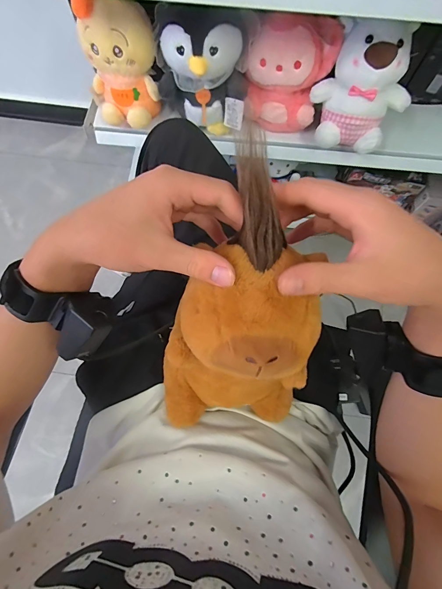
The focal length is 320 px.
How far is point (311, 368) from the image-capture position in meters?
0.47

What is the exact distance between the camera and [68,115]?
134.2 centimetres

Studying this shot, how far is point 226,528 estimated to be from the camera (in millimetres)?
274

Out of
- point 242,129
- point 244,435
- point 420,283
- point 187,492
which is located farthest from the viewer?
point 242,129

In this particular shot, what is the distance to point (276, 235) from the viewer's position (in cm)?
22.9

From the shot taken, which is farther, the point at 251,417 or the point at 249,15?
the point at 249,15

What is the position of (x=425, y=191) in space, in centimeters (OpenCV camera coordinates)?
(63.3, -31.9, 98.2)

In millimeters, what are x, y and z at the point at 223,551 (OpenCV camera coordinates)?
(2, 210, 260)

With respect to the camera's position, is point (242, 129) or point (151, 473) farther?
point (242, 129)

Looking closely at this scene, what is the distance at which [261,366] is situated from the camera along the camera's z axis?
224mm

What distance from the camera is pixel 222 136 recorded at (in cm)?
74.6

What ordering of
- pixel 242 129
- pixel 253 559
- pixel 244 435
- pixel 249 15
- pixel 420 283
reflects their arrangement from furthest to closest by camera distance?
pixel 242 129
pixel 249 15
pixel 244 435
pixel 253 559
pixel 420 283

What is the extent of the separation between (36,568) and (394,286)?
0.36 metres

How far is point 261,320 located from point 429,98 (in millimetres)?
907

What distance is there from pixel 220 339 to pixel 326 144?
0.65 meters

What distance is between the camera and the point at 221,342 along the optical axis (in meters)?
0.22

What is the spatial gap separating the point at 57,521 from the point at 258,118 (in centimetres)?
78.2

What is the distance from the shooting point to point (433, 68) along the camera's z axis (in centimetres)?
71.6

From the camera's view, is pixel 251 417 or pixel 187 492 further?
pixel 251 417

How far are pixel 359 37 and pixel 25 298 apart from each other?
686 mm

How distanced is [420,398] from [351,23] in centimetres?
64.8

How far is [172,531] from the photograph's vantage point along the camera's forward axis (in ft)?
0.90

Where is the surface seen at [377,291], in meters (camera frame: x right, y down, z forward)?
(0.106, -0.002, 0.215)
